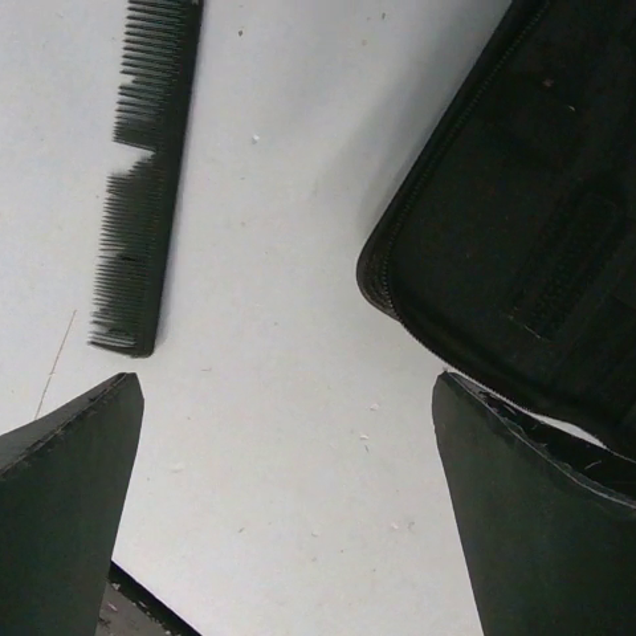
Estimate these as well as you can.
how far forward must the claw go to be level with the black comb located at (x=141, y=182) Approx. 10.0 centimeters.
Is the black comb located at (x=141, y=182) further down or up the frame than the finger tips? In the frame, the black comb located at (x=141, y=182) appears further up.
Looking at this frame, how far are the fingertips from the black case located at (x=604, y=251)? The gap is 14.2 centimeters.
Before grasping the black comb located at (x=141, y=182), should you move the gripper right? No
